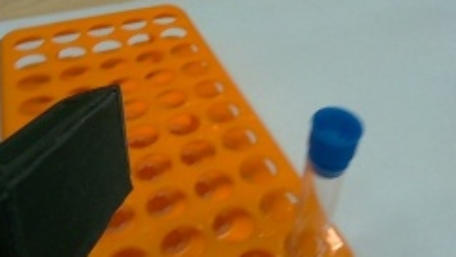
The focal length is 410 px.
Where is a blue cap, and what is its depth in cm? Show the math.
Pixel: (336, 129)
Edge pixels: (335, 108), (335, 176)
Apparent size = 176 - 108 = 68 px
Physical size ≈ 2.2 cm
Distance = focal length × physical size / apparent size = 410 × 2.2 / 68 = 13.3 cm
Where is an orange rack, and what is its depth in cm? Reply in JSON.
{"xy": [187, 256], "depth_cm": 16.7}
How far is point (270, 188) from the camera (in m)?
0.193
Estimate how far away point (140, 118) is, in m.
0.223
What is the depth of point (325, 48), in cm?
37.6
